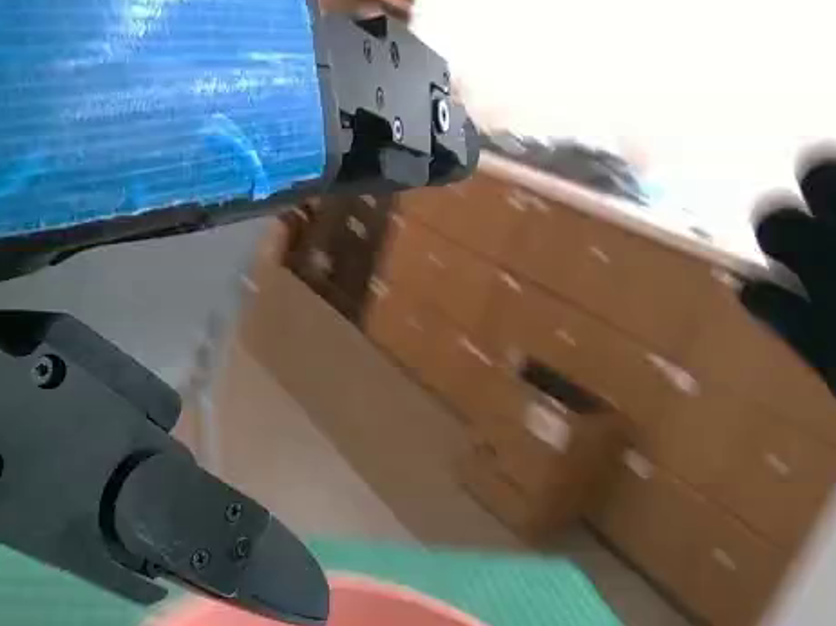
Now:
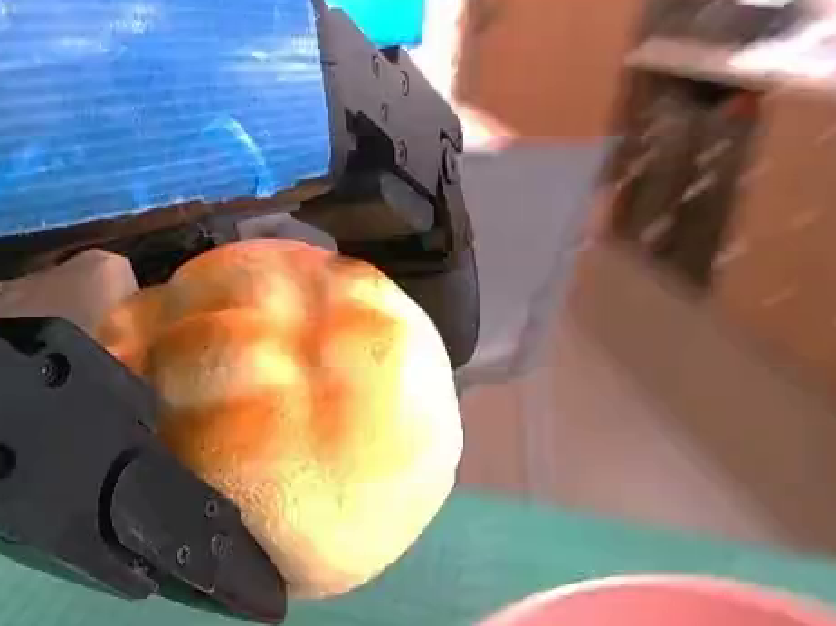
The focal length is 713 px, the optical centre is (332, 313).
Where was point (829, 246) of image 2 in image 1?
[454, 280]
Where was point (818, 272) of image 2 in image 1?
[446, 301]
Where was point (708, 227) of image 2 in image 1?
[366, 256]
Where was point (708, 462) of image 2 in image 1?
[360, 464]
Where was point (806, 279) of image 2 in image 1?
[437, 306]
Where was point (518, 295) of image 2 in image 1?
[200, 318]
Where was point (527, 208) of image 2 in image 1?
[210, 238]
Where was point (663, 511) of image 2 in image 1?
[323, 510]
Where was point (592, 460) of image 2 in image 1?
[264, 468]
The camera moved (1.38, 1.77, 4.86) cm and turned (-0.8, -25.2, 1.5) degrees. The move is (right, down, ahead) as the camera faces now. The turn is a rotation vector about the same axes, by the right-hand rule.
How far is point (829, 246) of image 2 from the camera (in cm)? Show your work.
Match in image 1: (454, 280)
Lens distortion: small
Corrected for the turn = (454, 280) rotated by (0.8, 25.2, -1.5) degrees = (828, 254)
Disparity in y = 254 - 246 = 8 px, too small to triangulate
Depth ≈ 196.3 cm
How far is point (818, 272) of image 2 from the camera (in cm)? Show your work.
Match in image 1: (446, 301)
Lens distortion: small
Corrected for the turn = (446, 301) rotated by (0.8, 25.2, -1.5) degrees = (818, 279)
Disparity in y = 279 - 272 = 7 px, too small to triangulate
Depth ≈ 199.3 cm
